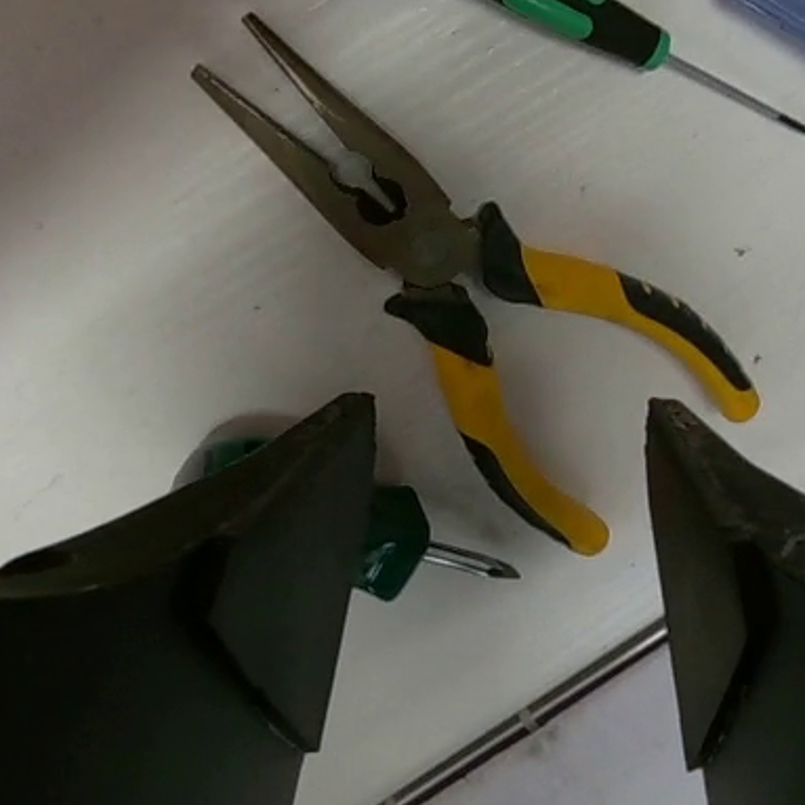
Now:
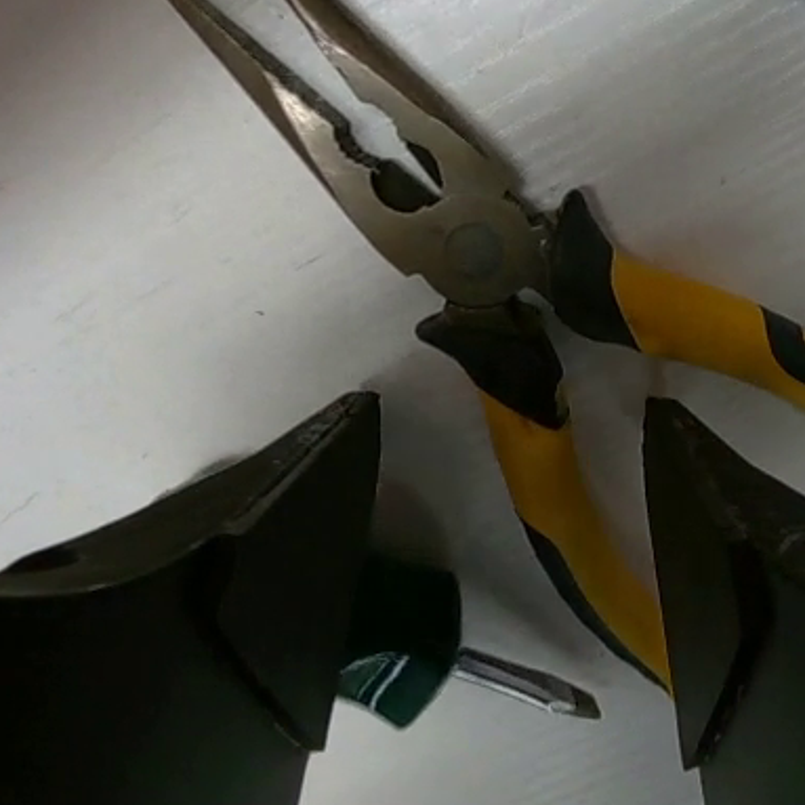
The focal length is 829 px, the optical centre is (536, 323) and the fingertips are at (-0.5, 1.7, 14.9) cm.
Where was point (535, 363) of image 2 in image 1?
[473, 322]
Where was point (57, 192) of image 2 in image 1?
[90, 228]
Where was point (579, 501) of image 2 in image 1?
[502, 416]
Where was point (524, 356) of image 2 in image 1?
[465, 317]
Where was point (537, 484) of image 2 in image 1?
[473, 406]
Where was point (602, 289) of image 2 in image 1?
[518, 267]
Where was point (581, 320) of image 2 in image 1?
[503, 290]
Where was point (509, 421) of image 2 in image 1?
[454, 364]
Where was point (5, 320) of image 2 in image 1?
[36, 334]
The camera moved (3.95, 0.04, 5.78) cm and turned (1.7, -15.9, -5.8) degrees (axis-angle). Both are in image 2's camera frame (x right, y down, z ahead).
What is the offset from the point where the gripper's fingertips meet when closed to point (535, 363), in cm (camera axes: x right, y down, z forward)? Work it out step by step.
Match in image 1: (473, 322)
Lens distortion: small
Corrected for the turn = (473, 322) rotated by (-1.7, 15.9, 5.8) degrees = (704, 352)
Parallax in x = 704 - 535 = 169 px
Pixels from centre = 704 - 536 = 168 px
Depth = (focal length * move right - pixels from centre * move ahead) / parallax = (829 * 3.95 - 168 * 5.78) / 169 = (3274.55 - 971.04) / 169 = 2303.51 / 169 = 13.6 cm
Right of the camera = (x - centre x) * depth / focal length = (535 - 536) * 13.6 / 829 = 0.0 cm
Down from the camera = (y - centre y) * depth / focal length = (363 - 323) * 13.6 / 829 = 0.7 cm
From the fingertips = (right, down, depth) - fingertips = (0.0, 0.7, 13.6) - (-0.5, 1.7, 14.9) = (0.5, -1.0, -1.3) cm
Would closing now pinch that exact spot? maybe
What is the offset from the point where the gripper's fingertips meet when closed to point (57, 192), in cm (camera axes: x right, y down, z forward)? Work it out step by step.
Match in image 1: (90, 228)
Lens distortion: small
Corrected for the turn = (90, 228) rotated by (-1.7, 15.9, 5.8) degrees = (364, 232)
Parallax in x = 364 - 57 = 307 px
Pixels from centre = 364 - 536 = -172 px
Depth = (focal length * move right - pixels from centre * move ahead) / parallax = (829 * 3.95 - (-172) * 5.78) / 307 = (3274.55 - (-994.16)) / 307 = 4268.71 / 307 = 13.9 cm
Right of the camera = (x - centre x) * depth / focal length = (57 - 536) * 13.9 / 829 = -8.0 cm
Down from the camera = (y - centre y) * depth / focal length = (192 - 323) * 13.9 / 829 = -2.2 cm
From the fingertips = (right, down, depth) - fingertips = (-8.0, -2.2, 13.9) - (-0.5, 1.7, 14.9) = (-7.5, -3.9, -1.0) cm
Would closing now pinch that exact spot? no
